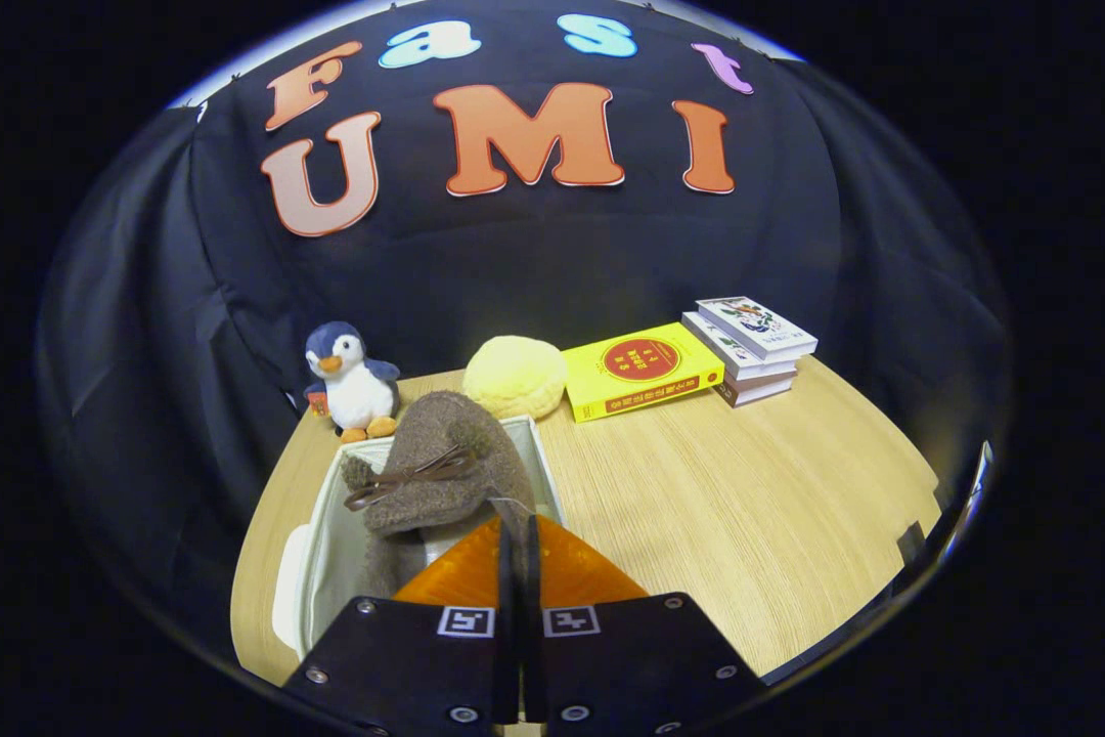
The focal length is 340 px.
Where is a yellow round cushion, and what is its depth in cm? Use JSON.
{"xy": [515, 376], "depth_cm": 46.7}
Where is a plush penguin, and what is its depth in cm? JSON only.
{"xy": [350, 381], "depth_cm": 46.8}
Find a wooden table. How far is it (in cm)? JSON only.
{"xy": [726, 502], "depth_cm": 33.3}
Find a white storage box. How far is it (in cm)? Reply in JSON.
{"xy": [322, 532], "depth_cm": 20.1}
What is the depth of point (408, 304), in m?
0.686
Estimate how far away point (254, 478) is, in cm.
63.4
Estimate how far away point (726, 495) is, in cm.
34.1
